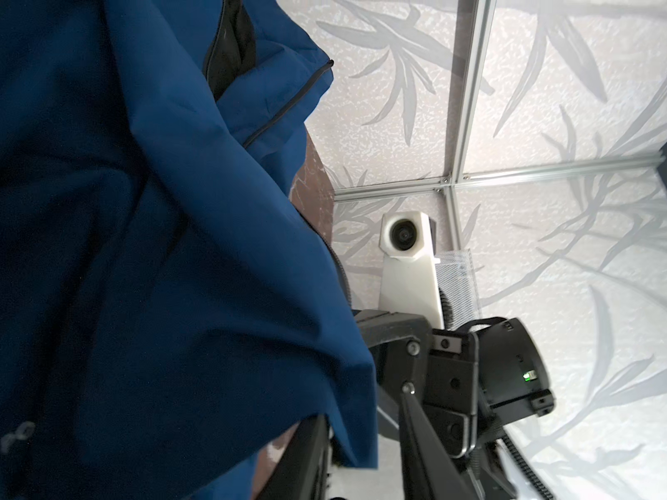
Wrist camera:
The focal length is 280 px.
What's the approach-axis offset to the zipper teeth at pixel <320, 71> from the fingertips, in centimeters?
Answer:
Still 41.8 cm.
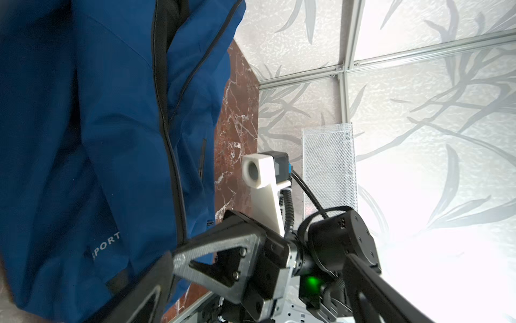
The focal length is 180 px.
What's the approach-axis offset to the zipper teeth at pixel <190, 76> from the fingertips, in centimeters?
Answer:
Still 24.7 cm.
